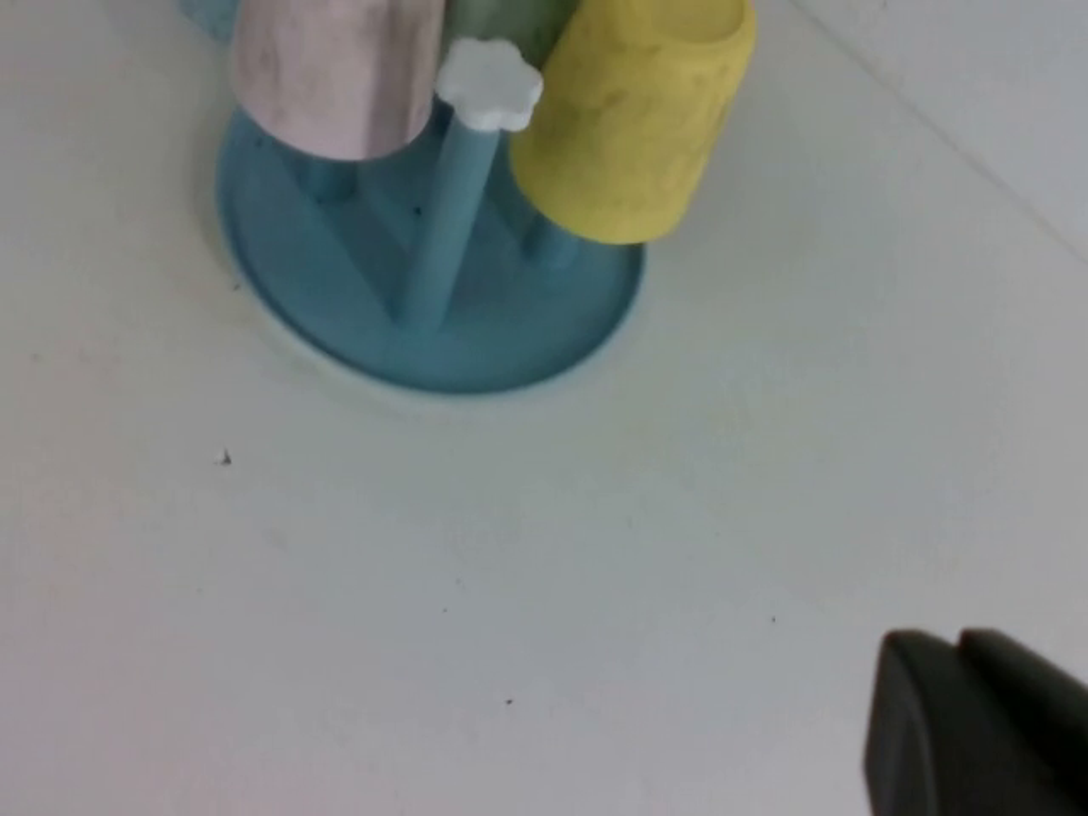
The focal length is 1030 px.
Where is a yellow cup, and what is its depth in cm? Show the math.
Pixel: (643, 75)
Edge pixels: (547, 68), (714, 139)
Apparent size = √((714 - 547)² + (139 - 68)²) = 181 px
Physical size ≈ 6.8 cm
Depth = focal length × physical size / apparent size = 1030 × 6.8 / 181 = 38.7 cm
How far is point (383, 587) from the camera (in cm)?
39.3
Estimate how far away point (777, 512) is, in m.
0.460
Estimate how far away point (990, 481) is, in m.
0.502
